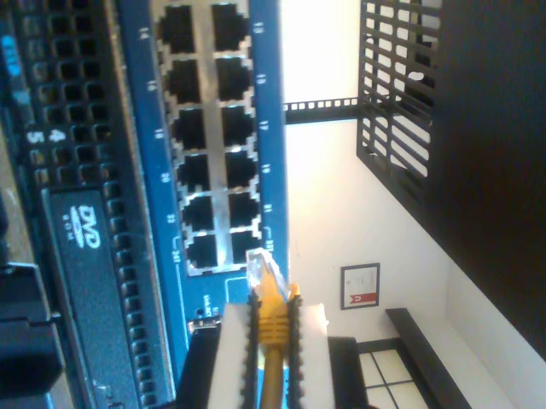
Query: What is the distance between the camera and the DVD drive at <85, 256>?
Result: roughly 155mm
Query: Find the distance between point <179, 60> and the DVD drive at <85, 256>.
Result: roughly 64mm
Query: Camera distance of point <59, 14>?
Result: roughly 128mm
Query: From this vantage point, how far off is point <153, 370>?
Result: roughly 175mm
